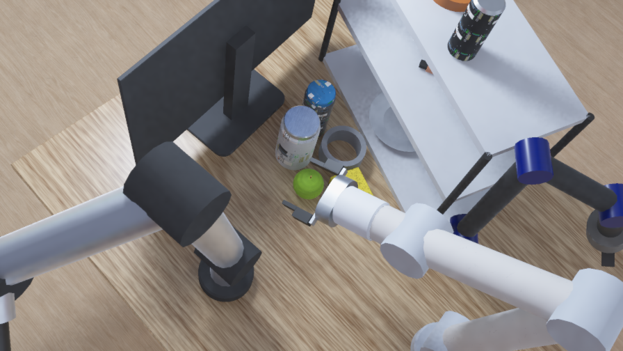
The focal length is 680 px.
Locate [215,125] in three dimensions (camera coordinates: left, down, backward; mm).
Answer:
(213, -110, -1497)

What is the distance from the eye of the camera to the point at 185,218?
738 mm

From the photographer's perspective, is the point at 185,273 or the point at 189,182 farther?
the point at 185,273

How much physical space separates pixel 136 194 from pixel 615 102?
234.4 centimetres

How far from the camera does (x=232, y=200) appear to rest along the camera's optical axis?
144.0 cm

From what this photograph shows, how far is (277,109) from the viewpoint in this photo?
1541mm

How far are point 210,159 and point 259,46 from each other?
266 millimetres

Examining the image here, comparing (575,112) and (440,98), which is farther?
(440,98)

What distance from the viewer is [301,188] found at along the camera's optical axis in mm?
1420

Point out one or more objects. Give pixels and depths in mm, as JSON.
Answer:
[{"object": "monitor", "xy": [209, 76], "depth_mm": 1317}, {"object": "can", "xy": [474, 28], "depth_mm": 1079}, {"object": "jar", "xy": [297, 137], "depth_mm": 1354}]

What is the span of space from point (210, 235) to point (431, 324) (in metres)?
0.623

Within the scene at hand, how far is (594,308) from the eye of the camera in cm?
86.2

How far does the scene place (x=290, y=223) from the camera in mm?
1437

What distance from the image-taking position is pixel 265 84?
1.560m

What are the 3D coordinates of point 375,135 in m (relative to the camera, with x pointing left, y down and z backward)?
(-0.146, -0.091, -1.537)

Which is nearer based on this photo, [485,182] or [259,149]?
[485,182]

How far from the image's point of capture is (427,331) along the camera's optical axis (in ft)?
4.418

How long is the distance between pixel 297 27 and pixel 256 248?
0.567m
